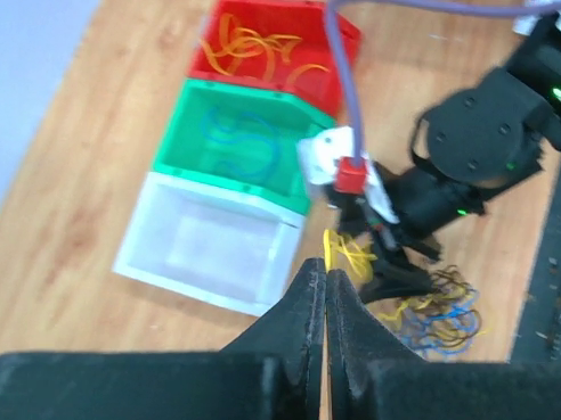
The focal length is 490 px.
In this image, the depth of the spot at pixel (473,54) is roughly 578 mm.
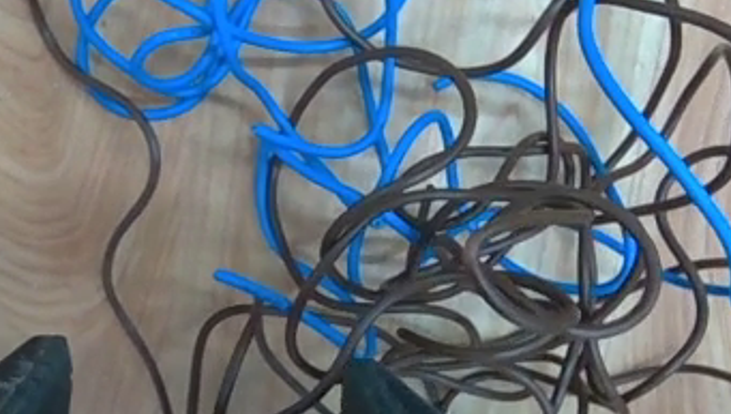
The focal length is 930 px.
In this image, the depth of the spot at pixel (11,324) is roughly 168 mm.
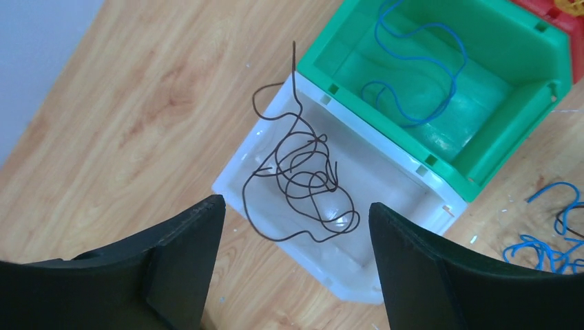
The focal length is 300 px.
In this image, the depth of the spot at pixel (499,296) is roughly 53 mm.
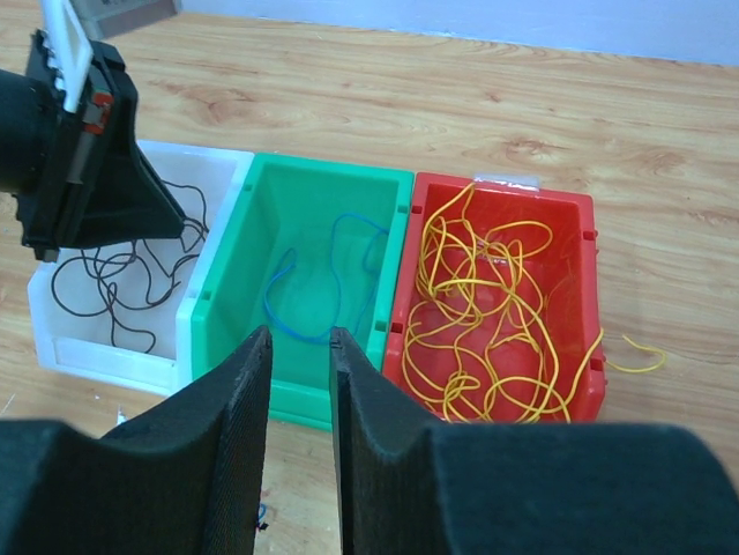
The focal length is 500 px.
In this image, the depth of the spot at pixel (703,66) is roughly 528 mm.
